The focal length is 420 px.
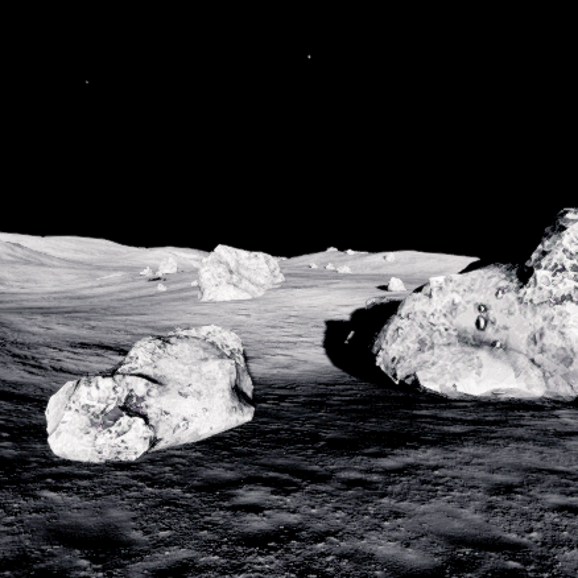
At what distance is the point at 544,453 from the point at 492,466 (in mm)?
2066

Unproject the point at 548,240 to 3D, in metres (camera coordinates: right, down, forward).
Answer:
(9.23, -1.68, 14.43)

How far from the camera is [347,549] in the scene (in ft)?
19.8

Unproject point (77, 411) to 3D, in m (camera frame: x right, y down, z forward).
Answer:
(-4.34, 2.54, 9.00)

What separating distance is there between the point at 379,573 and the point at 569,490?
532 centimetres

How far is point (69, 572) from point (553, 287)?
14769 millimetres

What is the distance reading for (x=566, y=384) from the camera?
12.9 meters

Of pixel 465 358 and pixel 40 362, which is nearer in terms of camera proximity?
pixel 465 358

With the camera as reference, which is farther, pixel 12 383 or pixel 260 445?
pixel 12 383

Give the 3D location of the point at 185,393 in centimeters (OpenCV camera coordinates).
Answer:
(-251, 259, 1052)

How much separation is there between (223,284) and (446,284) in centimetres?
4239

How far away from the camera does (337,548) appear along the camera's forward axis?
19.9ft

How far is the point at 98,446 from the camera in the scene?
885 centimetres

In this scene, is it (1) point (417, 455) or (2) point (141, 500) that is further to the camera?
(1) point (417, 455)

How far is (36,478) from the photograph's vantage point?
8.13 metres

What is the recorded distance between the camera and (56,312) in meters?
47.9

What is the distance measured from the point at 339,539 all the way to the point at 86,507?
4.16 meters

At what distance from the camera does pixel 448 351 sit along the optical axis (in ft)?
54.3

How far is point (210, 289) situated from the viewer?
56473mm

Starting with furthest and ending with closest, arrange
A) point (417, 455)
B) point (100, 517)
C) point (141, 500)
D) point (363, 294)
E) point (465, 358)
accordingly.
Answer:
1. point (363, 294)
2. point (465, 358)
3. point (417, 455)
4. point (141, 500)
5. point (100, 517)

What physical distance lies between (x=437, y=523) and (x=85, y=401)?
23.3ft

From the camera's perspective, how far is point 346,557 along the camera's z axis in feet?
19.2

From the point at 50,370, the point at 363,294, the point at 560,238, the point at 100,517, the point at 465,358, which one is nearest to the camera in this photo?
the point at 100,517
